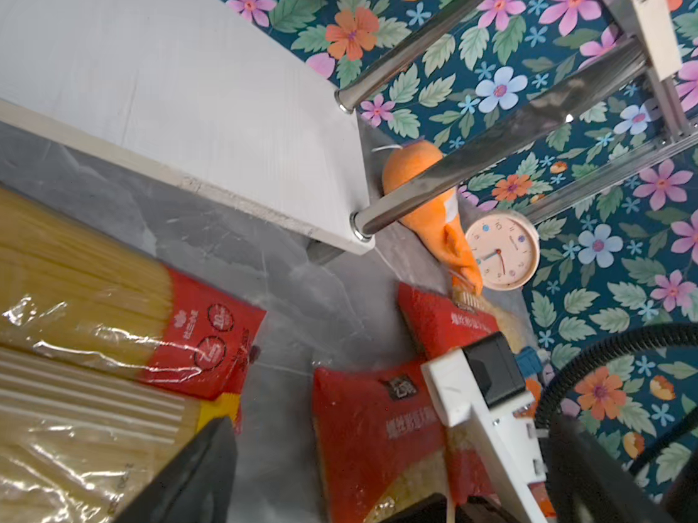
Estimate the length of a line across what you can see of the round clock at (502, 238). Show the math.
True span ≈ 12.4 cm
Endpoints: (493, 212), (521, 286)
Apparent span = √((521 - 493)² + (286 - 212)²) = 79 px
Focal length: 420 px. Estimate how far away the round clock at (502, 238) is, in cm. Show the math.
Depth = focal length × true span / apparent span = 420 × 12.4 / 79 = 65.9 cm
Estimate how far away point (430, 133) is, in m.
0.77
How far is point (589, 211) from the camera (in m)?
0.92
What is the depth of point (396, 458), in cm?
34.0
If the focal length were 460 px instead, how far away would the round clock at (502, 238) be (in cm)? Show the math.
Depth = focal length × true span / apparent span = 460 × 12.4 / 79 = 72.2 cm
